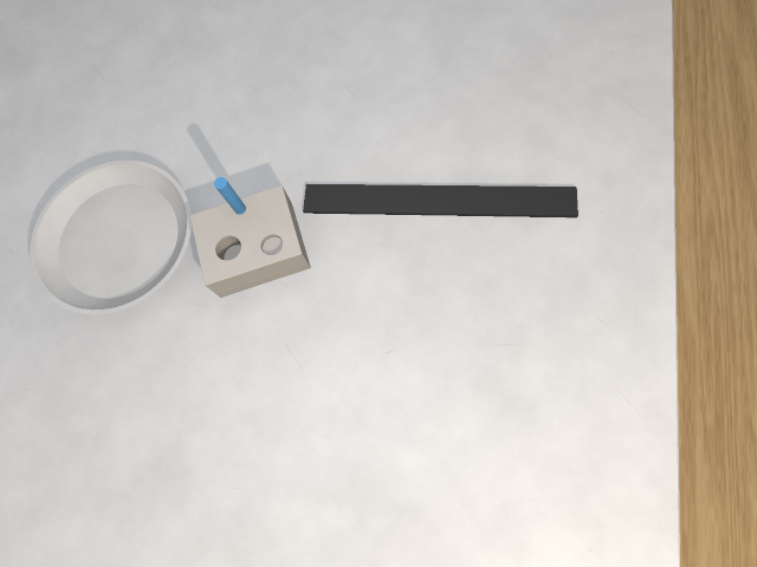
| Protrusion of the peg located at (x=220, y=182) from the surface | 2.1 inches |
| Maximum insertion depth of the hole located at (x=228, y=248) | 0.9 inches |
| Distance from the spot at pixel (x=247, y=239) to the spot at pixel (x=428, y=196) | 7.5 inches |
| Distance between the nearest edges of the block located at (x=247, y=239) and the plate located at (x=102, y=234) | 0.3 inches |
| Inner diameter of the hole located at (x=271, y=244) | 0.9 inches |
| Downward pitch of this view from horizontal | 71° |
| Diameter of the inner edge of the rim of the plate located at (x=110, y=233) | 6.6 inches |
